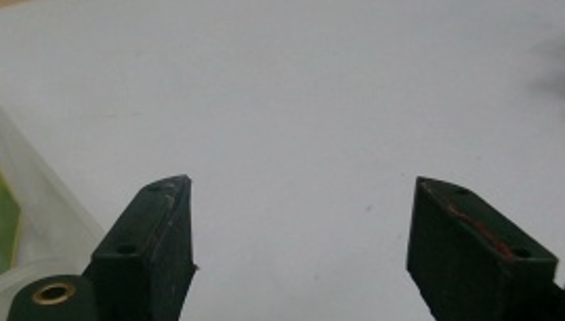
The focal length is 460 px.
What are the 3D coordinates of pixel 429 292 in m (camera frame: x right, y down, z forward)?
(0.030, 0.027, 0.094)

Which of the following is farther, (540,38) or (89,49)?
(540,38)

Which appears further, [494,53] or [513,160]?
[494,53]

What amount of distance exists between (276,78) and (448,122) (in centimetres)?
12.0

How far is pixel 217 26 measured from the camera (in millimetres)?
371

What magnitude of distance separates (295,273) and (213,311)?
4.2 centimetres

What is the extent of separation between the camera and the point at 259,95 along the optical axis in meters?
0.310

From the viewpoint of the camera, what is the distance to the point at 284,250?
0.721 ft

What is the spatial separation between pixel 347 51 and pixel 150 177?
0.638 ft

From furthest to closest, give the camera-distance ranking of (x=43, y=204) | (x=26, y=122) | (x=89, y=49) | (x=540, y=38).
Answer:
(x=540, y=38) > (x=89, y=49) > (x=26, y=122) > (x=43, y=204)

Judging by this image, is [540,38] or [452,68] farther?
[540,38]

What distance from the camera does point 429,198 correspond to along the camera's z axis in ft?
0.308

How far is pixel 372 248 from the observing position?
0.743 ft

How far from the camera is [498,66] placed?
368 mm

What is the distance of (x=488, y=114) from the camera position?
12.55 inches

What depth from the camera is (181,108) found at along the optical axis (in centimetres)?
29.1

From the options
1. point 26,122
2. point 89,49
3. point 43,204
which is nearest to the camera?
point 43,204

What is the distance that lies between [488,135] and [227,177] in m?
0.173

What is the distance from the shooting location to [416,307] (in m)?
0.205

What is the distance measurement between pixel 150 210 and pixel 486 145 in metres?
0.260

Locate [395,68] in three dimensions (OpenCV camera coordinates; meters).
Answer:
(0.085, -0.069, 0.351)

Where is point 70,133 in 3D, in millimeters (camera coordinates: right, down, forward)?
(-126, -16, 263)

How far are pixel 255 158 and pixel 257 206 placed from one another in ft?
0.121
